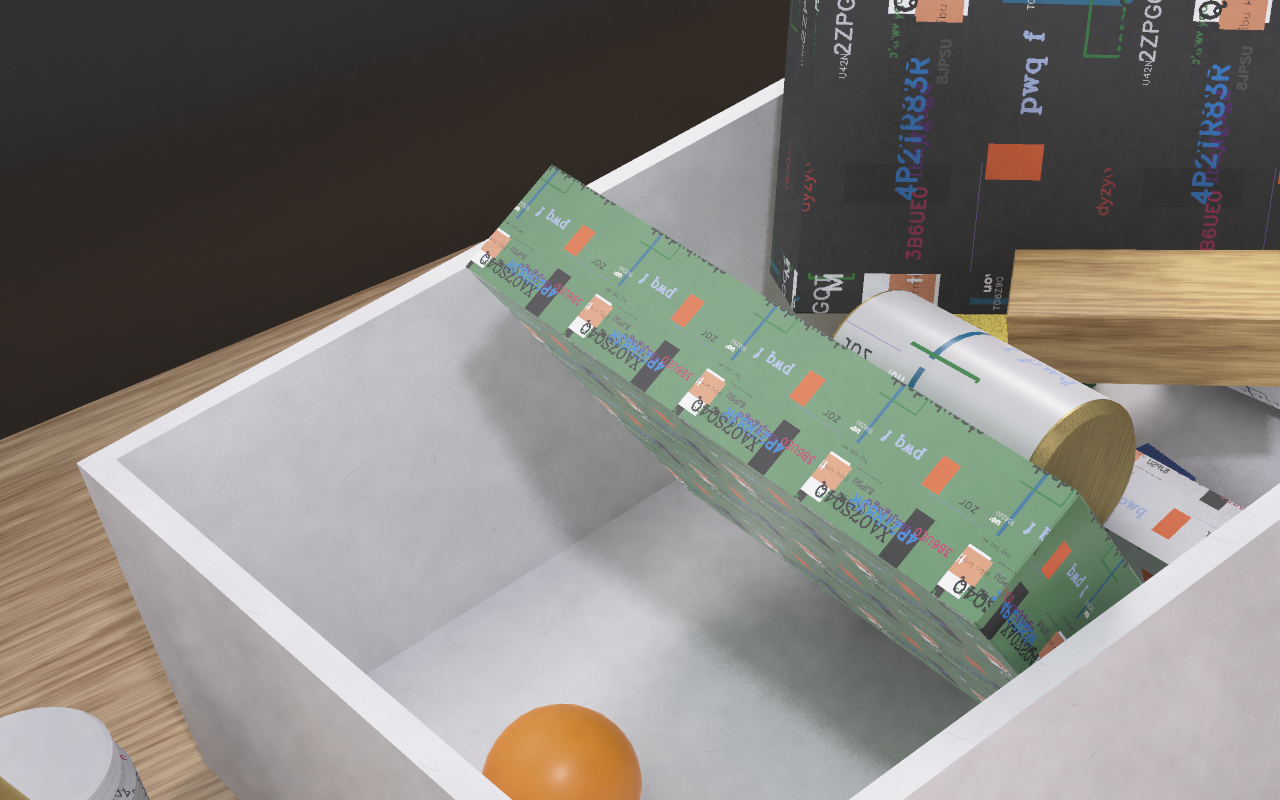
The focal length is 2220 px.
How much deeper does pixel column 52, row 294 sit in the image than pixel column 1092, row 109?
27.8 centimetres.

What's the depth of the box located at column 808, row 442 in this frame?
74.8 centimetres.

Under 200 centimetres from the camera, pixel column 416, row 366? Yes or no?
Yes.

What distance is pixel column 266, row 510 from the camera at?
96.5 centimetres.

